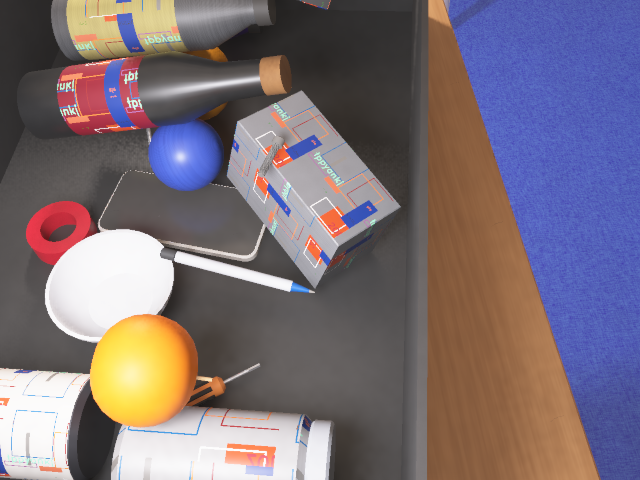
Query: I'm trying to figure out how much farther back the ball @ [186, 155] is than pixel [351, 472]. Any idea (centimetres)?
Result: 9.0
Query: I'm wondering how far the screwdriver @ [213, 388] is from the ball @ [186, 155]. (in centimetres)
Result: 19.8
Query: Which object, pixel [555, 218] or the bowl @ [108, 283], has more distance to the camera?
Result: pixel [555, 218]
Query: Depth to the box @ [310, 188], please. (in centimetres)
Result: 51.8
